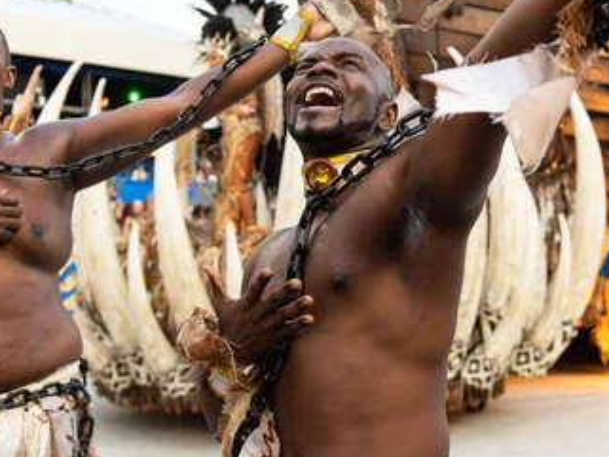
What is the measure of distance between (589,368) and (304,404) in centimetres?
783

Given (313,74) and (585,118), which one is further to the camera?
(585,118)

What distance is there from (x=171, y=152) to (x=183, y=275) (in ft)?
2.39

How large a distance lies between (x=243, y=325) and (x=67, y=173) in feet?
2.75

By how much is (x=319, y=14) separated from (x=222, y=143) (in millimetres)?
4182

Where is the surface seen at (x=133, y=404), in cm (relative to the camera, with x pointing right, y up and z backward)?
(-116, -120, -639)

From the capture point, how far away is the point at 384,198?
66.4 inches

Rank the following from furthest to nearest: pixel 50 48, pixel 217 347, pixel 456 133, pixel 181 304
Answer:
pixel 50 48
pixel 181 304
pixel 217 347
pixel 456 133

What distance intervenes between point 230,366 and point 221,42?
5.14 meters

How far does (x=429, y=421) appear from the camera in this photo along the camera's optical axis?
1721 mm

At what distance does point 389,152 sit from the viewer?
177cm

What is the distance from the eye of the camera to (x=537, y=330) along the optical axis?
19.6 feet

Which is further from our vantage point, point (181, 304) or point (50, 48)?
point (50, 48)

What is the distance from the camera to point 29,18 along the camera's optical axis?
42.7 feet

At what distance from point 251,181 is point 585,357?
5009 mm

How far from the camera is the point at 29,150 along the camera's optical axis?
2.47 m

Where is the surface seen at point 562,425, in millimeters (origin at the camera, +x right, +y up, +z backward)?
(1753, -1338, -6221)

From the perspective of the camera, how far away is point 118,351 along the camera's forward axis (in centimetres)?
592

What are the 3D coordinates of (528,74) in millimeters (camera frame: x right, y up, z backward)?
(321, 220, -1288)

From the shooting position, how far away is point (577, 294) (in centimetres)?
603

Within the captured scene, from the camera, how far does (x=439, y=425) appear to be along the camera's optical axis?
1.75 m

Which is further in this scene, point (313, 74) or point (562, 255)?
point (562, 255)

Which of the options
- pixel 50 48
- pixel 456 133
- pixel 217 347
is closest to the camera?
pixel 456 133
